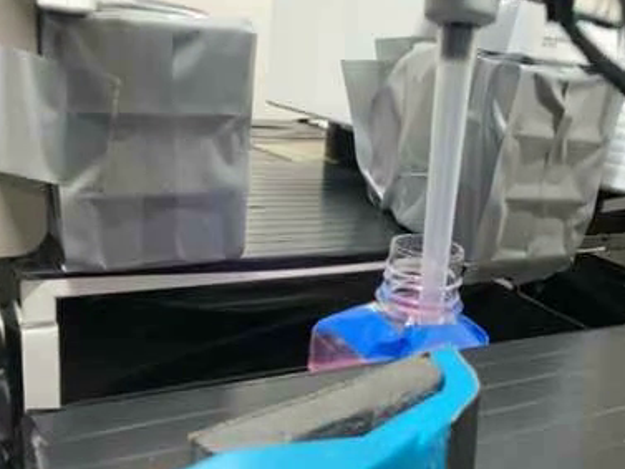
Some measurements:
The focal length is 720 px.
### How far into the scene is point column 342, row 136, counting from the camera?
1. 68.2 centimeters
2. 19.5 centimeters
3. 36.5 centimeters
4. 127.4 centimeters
1

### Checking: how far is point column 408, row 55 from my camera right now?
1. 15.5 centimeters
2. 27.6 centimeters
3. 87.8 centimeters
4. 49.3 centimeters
4

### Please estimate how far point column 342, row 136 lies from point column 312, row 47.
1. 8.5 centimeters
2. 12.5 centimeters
1

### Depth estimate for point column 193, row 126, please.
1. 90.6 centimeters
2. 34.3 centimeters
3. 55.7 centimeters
2

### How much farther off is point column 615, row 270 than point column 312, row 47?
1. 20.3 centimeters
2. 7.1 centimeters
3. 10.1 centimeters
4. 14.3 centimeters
3

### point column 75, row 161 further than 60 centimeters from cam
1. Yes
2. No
2

